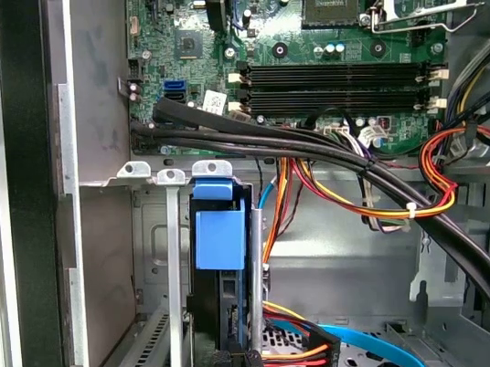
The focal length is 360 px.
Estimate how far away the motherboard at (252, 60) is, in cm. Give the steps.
Real size ≈ 24.1 cm
Opposite edges: (128, 45), (440, 85)
Size in the image = √((440 − 128)² + (85 − 45)²) = 315 px
Depth = focal length × real size ÷ size in the image = 360 × 24.1 ÷ 315 = 27.5 cm
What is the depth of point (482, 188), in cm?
23.3
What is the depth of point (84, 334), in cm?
15.9
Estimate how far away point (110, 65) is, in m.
0.26
